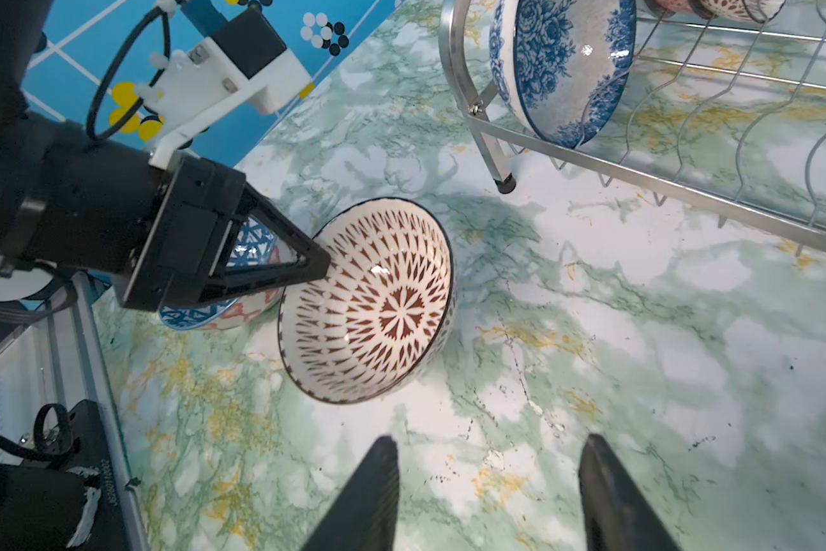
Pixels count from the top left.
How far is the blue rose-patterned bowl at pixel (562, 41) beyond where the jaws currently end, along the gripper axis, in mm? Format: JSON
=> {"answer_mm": 267}
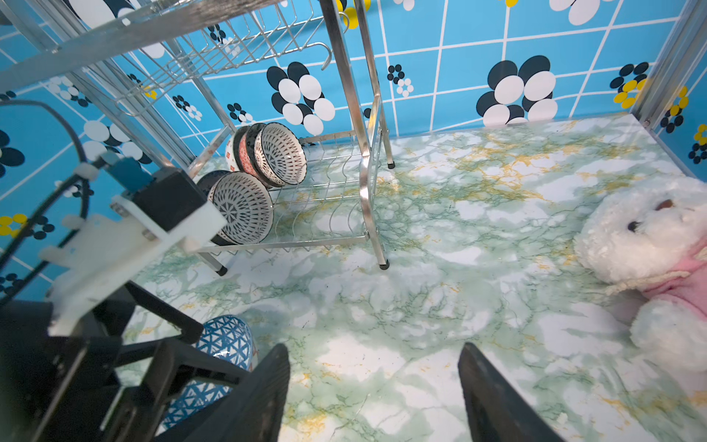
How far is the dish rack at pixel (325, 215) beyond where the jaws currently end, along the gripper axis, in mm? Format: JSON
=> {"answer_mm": 376}
